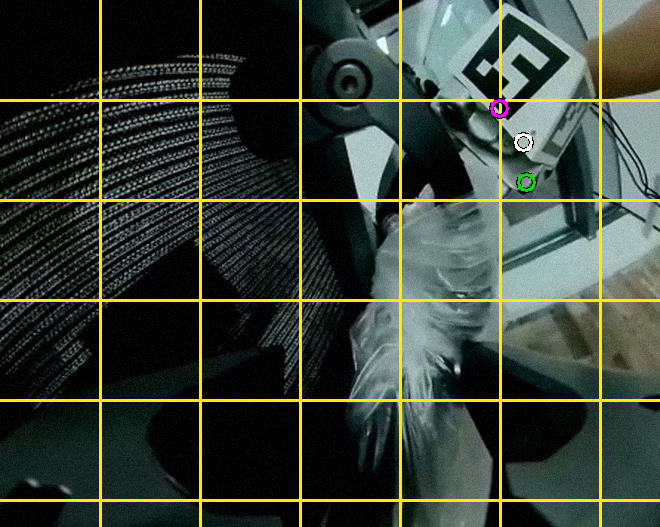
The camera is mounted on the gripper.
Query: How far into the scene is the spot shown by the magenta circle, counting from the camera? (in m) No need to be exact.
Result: 0.09
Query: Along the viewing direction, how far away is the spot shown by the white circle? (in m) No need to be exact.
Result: 0.08
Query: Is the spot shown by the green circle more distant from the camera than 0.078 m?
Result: yep
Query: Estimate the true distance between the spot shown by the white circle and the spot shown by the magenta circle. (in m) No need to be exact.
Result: 0.03
